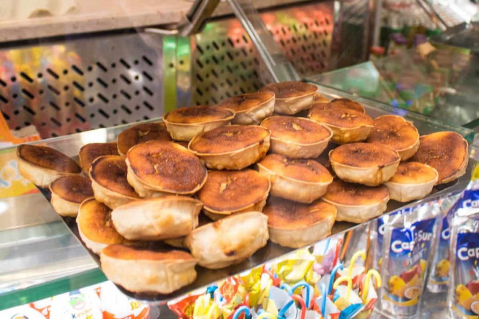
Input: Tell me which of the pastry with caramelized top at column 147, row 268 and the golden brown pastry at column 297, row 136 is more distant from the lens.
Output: golden brown pastry
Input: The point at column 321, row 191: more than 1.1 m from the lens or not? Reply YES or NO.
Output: NO
